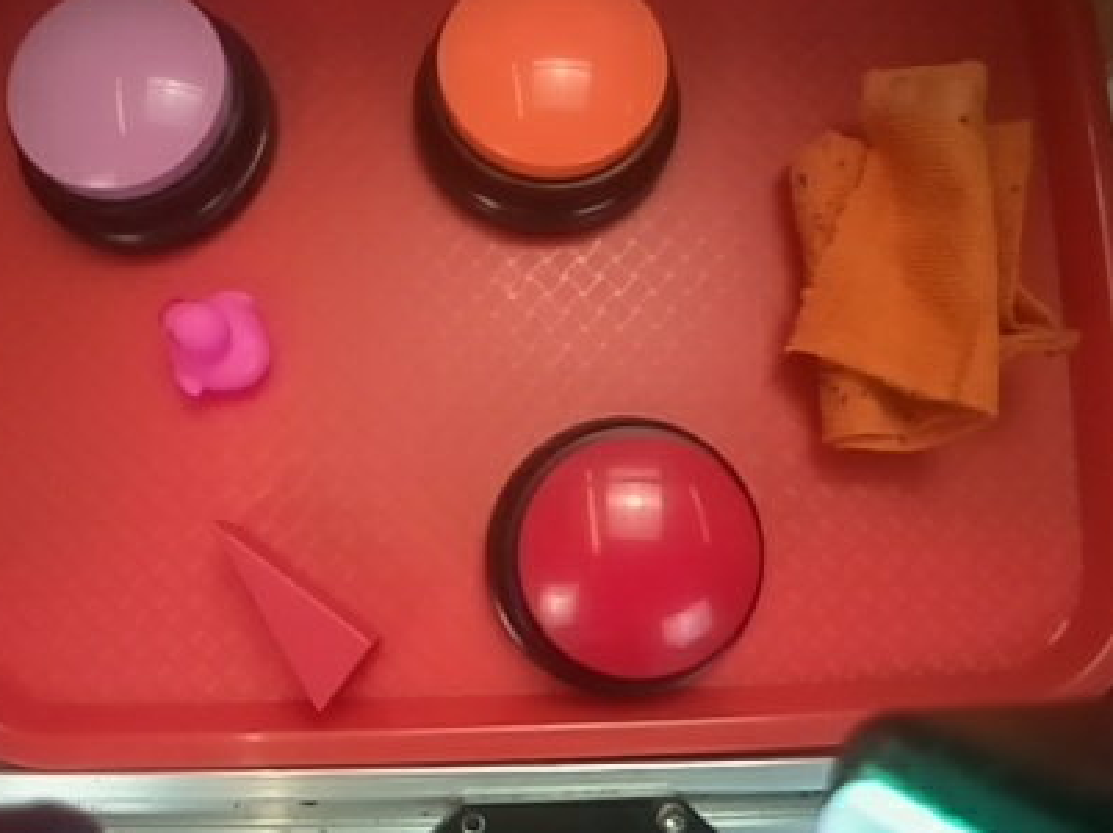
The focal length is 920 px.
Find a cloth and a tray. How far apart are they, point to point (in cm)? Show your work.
Cloth: pixel (912, 258), depth ≈ 27.4 cm
Tray: pixel (12, 660), depth ≈ 29.1 cm
Difference in the image plane ≈ 31.0 cm
Depth difference = 29.1 − 27.4 = 1.7 cm
Total distance = √(difference in the image plane² + depth difference²) = √(31.0² + 1.7²) = 31.0 cm
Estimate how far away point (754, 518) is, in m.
0.277
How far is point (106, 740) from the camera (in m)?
0.280
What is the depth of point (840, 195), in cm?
28.2
